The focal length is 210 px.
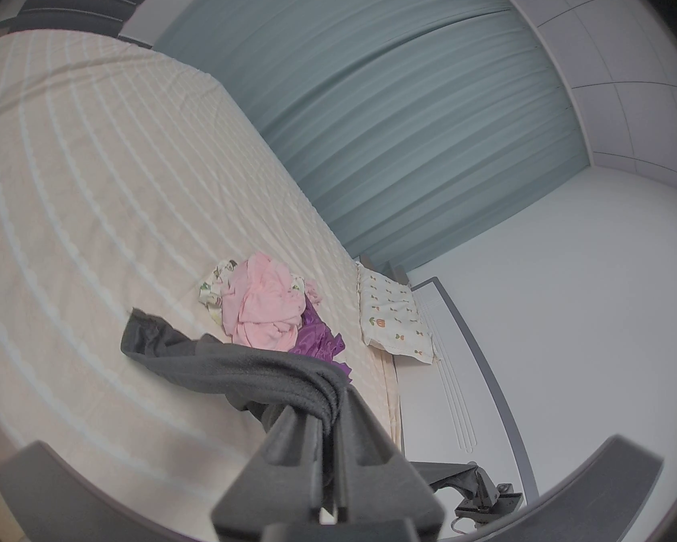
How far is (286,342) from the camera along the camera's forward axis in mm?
407

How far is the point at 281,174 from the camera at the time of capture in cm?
108.3

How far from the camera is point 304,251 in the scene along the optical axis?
2.773ft

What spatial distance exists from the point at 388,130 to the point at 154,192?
148.9cm

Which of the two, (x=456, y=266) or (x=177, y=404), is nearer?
(x=177, y=404)

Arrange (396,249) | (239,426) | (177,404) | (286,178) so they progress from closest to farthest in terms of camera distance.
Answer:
1. (177,404)
2. (239,426)
3. (286,178)
4. (396,249)

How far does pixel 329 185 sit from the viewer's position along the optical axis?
5.005 ft

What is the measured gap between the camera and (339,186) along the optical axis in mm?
1526

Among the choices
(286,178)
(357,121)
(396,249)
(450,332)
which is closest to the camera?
(450,332)

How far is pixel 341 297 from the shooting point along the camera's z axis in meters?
0.927

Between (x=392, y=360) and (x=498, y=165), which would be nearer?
(x=392, y=360)

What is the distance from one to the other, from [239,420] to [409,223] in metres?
1.664

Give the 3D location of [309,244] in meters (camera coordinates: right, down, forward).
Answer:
(-0.128, -0.117, 0.923)

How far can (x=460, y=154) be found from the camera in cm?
133.0

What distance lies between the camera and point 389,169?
144.1 centimetres

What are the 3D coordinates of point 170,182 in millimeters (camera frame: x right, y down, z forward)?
(-389, -212, 379)

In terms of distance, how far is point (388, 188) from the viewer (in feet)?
4.943

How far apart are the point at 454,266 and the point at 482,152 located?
92.1cm

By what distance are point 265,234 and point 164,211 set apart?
32.7 cm

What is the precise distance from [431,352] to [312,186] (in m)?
1.373

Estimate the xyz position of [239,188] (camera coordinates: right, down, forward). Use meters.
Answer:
(-0.331, -0.281, 0.634)

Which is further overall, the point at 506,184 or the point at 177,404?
the point at 506,184

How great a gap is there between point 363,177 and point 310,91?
0.753 meters
